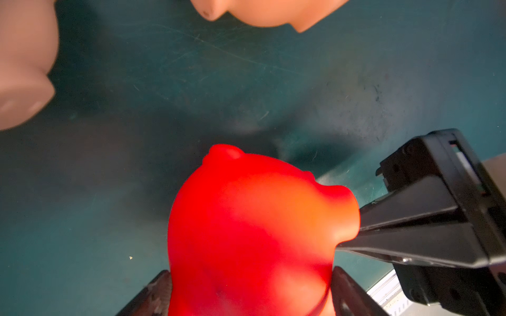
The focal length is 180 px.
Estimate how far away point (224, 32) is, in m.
0.128
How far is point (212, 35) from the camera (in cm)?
12.6
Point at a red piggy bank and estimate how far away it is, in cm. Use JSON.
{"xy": [259, 225], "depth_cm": 8.3}
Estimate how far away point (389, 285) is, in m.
0.304
